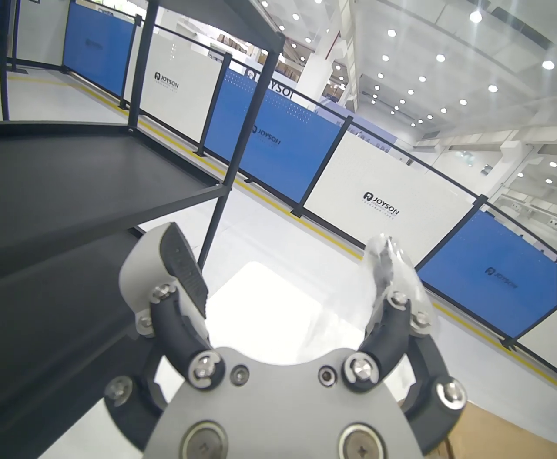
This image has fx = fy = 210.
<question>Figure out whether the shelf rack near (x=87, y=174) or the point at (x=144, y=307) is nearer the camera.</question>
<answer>The point at (x=144, y=307).</answer>
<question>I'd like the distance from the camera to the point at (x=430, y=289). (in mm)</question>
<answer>2373 mm.</answer>
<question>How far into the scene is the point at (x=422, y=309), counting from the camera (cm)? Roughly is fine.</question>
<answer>8 cm.</answer>
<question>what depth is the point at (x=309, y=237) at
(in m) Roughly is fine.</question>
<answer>2.25 m.</answer>
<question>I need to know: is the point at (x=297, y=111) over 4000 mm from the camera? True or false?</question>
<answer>False.</answer>
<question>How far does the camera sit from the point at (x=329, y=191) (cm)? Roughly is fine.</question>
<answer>233 cm.</answer>
